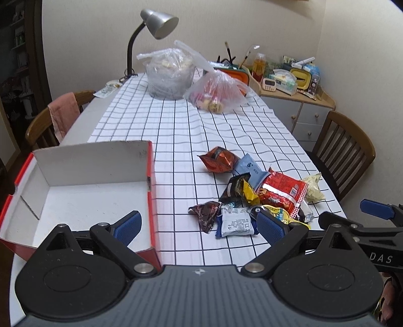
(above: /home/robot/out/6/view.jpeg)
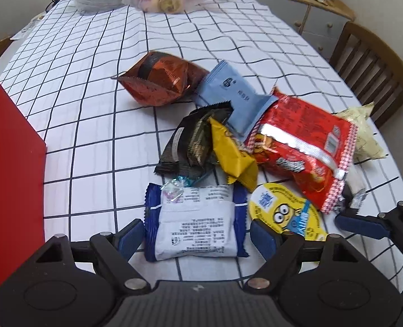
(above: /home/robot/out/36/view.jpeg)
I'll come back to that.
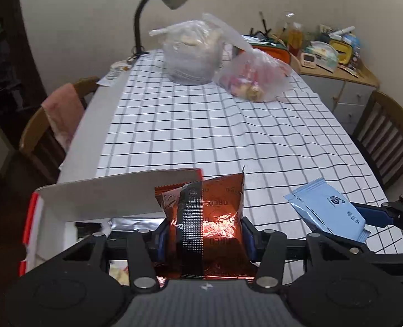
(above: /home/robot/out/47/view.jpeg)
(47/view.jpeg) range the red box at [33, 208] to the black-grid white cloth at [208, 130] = 41 cm
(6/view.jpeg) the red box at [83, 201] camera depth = 34 cm
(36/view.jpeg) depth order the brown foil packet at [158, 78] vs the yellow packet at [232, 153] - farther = The brown foil packet
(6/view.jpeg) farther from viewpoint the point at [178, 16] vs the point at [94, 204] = The point at [178, 16]
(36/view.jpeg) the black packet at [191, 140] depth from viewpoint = 16 cm
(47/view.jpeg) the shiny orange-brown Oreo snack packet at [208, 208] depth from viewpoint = 12 cm
